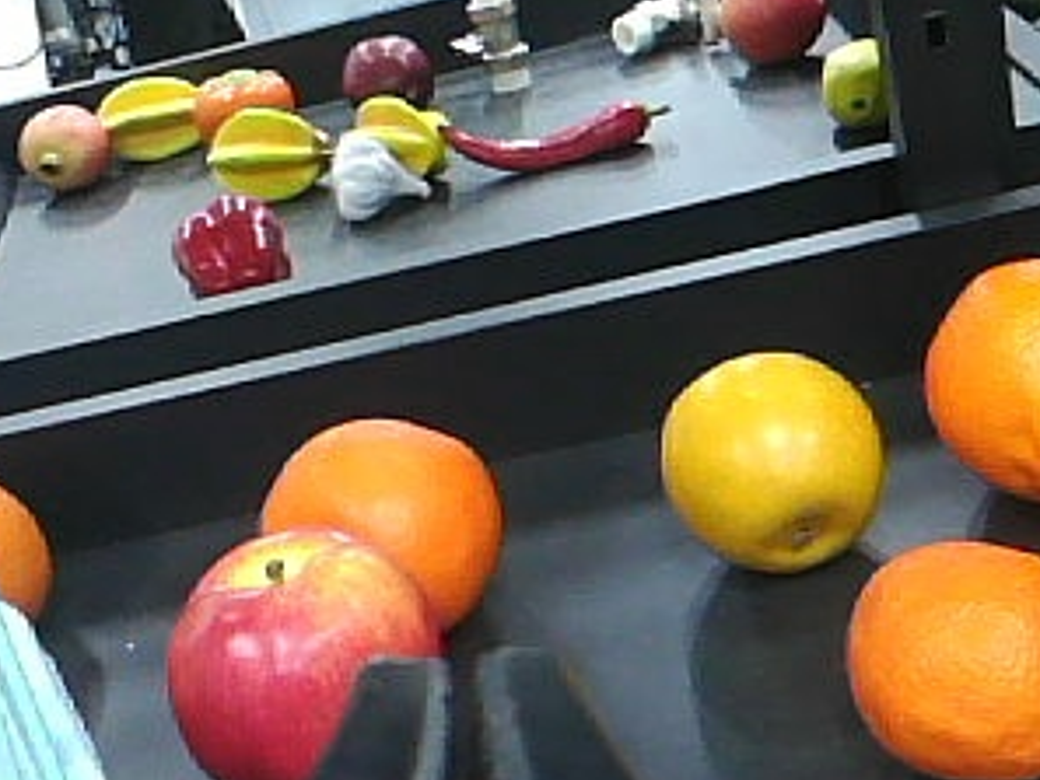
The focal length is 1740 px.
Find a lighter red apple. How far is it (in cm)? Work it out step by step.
Location: (295, 606)
Edges: (191, 744), (379, 556)
Size in the image = sqrt((379 - 191)^2 + (744 - 556)^2) = 266 px
Physical size ≈ 8.9 cm
Distance = focal length * physical size / size in the image = 1740 * 8.9 / 266 = 58.2 cm
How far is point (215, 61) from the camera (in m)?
1.614
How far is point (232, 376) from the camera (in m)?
0.844
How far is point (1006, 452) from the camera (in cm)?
65.3
